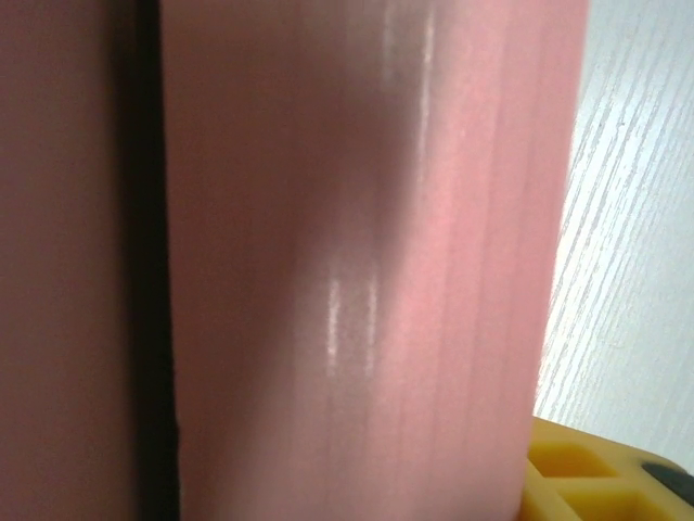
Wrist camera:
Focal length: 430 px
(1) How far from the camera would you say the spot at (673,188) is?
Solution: 143 mm
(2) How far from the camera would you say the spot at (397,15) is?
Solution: 38 mm
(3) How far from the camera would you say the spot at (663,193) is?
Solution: 143 mm
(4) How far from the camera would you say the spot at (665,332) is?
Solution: 149 mm
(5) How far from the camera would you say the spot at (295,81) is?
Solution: 40 mm
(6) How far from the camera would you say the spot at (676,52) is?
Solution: 139 mm
